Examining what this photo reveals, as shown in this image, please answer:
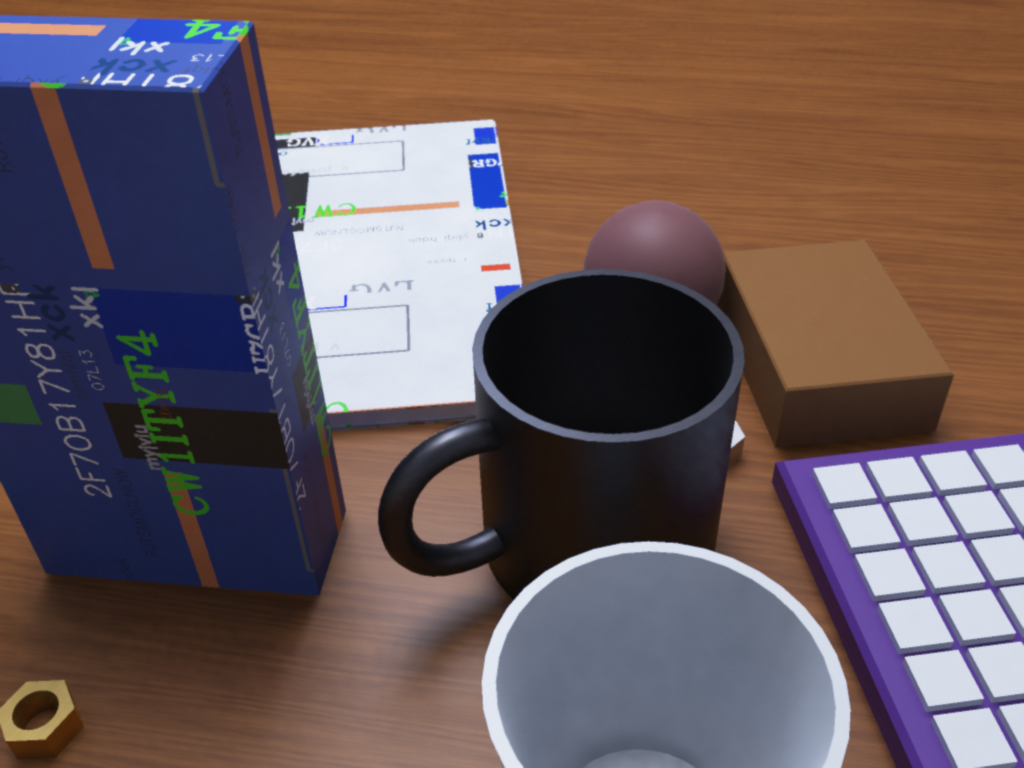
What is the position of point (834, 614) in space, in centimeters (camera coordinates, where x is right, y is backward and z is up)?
(10.0, -33.1, -7.1)

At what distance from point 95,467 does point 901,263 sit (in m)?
0.349

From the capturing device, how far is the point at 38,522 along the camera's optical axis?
0.338 m

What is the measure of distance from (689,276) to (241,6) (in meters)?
0.459

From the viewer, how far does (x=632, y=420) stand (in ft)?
1.227

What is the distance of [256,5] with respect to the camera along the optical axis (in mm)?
723

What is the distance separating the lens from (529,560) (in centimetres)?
32.4

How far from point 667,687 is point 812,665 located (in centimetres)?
5.3

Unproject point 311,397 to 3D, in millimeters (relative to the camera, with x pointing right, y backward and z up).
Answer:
(-61, -325, -4)

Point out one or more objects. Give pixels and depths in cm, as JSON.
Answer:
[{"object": "box", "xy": [831, 345], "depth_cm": 39.1}, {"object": "nut", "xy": [30, 707], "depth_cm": 31.4}]

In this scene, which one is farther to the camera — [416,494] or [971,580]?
[971,580]

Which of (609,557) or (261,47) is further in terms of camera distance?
(261,47)

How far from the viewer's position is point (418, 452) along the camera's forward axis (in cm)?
29.5

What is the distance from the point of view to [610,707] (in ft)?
0.948

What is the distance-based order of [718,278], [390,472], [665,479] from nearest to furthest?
[665,479] < [390,472] < [718,278]

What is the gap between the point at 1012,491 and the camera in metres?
0.352

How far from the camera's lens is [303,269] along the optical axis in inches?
18.54

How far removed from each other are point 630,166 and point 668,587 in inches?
12.88
